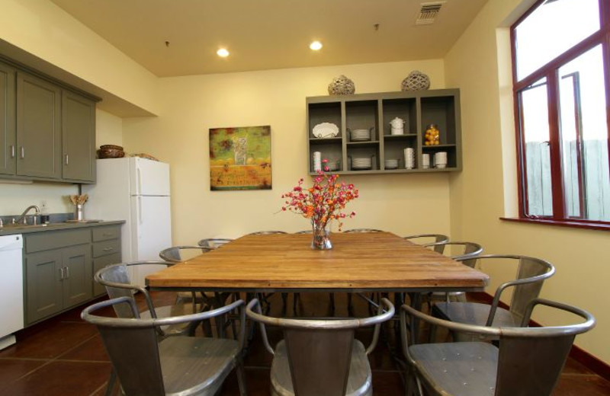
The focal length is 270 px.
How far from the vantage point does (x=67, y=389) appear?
1.71m

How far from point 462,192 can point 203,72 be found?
4.00m

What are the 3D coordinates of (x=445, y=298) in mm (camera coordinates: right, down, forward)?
(1037, 744, 2004)

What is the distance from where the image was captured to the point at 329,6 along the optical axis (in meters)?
2.78

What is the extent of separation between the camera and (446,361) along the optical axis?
1155 mm

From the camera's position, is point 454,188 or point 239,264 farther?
point 454,188

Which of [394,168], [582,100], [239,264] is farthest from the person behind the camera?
[394,168]

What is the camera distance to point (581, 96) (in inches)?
77.9

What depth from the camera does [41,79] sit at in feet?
9.05

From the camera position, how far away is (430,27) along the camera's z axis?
3.13 metres

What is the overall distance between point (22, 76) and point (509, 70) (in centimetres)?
468

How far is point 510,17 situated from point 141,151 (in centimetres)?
484

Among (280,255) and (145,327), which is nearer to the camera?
(145,327)

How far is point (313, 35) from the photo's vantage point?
323 cm

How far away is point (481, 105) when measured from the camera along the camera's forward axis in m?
3.00

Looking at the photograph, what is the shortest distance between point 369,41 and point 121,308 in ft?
11.9

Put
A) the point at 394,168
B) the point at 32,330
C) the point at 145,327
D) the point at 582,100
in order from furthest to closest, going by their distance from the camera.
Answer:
the point at 394,168, the point at 32,330, the point at 582,100, the point at 145,327

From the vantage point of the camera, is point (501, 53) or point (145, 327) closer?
point (145, 327)

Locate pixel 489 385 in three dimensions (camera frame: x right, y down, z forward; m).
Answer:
(0.68, 0.70, 1.01)

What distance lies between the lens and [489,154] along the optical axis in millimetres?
2887

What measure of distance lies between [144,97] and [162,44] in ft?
2.82

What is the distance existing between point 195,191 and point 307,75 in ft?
7.86

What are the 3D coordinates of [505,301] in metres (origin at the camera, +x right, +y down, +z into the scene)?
(2.00, 1.03, 2.72)
